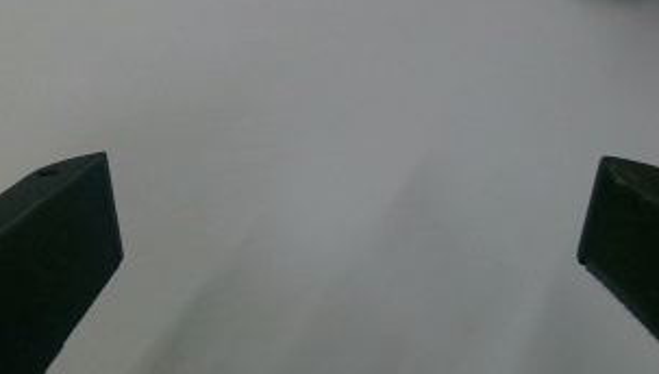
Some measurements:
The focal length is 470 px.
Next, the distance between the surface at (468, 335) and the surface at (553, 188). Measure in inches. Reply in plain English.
From the surface at (468, 335) to the surface at (553, 188) it is 2.3 in.

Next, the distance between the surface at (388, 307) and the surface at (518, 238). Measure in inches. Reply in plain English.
From the surface at (388, 307) to the surface at (518, 238) it is 1.9 in.

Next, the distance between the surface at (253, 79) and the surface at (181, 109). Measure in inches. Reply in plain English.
From the surface at (253, 79) to the surface at (181, 109) it is 1.1 in.

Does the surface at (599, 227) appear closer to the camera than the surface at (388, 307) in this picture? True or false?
True.

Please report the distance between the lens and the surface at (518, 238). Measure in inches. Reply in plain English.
The surface at (518, 238) is at a depth of 5.8 in.

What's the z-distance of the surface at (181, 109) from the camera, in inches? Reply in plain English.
The camera sees the surface at (181, 109) at a depth of 6.4 in.

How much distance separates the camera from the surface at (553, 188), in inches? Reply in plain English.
The camera sees the surface at (553, 188) at a depth of 6.2 in.

